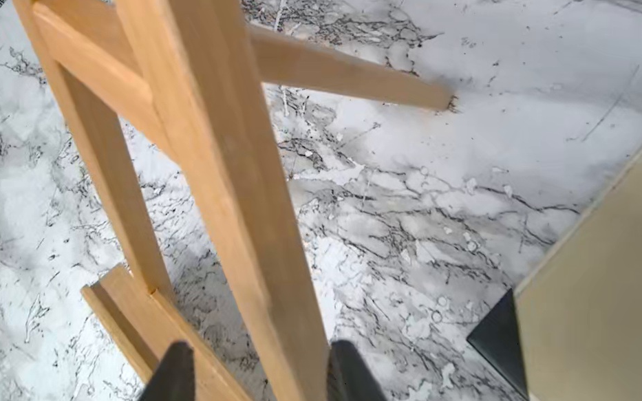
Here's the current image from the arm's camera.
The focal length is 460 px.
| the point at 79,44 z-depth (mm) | 108 |
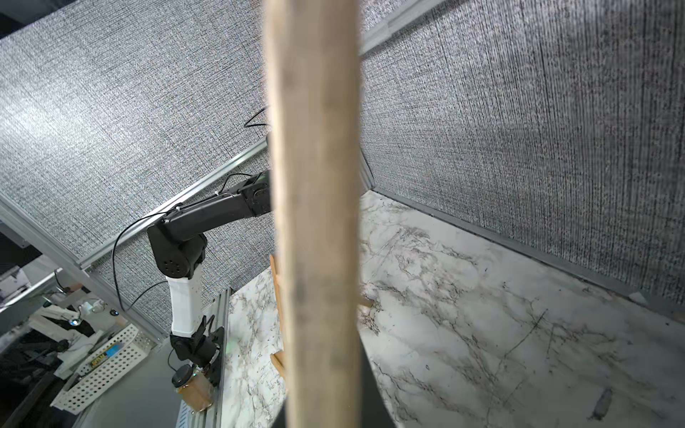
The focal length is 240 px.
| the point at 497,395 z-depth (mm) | 347 |
